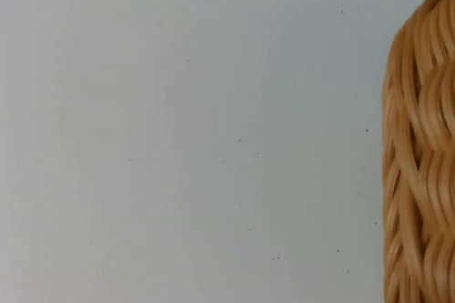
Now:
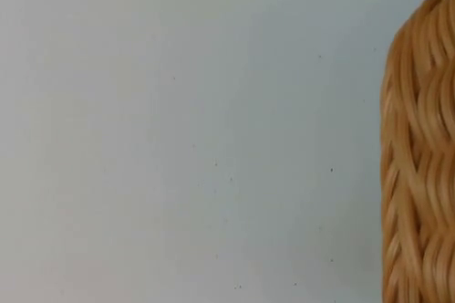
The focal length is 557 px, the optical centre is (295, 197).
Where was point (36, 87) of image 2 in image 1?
[53, 88]
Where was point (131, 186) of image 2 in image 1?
[156, 171]
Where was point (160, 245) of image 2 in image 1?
[191, 225]
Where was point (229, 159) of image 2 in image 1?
[251, 133]
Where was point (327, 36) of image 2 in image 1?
out of view
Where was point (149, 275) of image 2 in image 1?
[184, 254]
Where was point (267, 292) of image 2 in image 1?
[305, 261]
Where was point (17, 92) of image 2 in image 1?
[37, 96]
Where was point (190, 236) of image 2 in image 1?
[219, 214]
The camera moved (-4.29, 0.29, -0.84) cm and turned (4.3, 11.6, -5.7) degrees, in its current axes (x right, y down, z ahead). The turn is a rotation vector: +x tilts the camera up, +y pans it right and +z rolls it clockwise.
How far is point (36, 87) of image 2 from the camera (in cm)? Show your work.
In image 1: (53, 88)
Lens distortion: small
Without the rotation = (53, 88) rotated by (-4.3, -11.6, 5.7) degrees = (-79, 89)
Parallax in x = -79 − 36 = -115 px
Pixels from centre = -79 − 295 = -374 px
Depth = (focal length × move right − pixels from centre × move ahead) ÷ parallax = (557 × (-4.29) − (-374) × (-0.84)) ÷ (-115) = (-2389.53 − 314.16) ÷ (-115) = -2703.69 ÷ (-115) = 23.5 cm
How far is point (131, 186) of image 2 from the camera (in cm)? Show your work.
In image 1: (156, 171)
Lens distortion: small
Without the rotation = (156, 171) rotated by (-4.3, -11.6, 5.7) degrees = (30, 192)
Parallax in x = 30 − 131 = -101 px
Pixels from centre = 30 − 295 = -265 px
Depth = (focal length × move right − pixels from centre × move ahead) ÷ parallax = (557 × (-4.29) − (-265) × (-0.84)) ÷ (-101) = (-2389.53 − 222.6) ÷ (-101) = -2612.13 ÷ (-101) = 25.9 cm
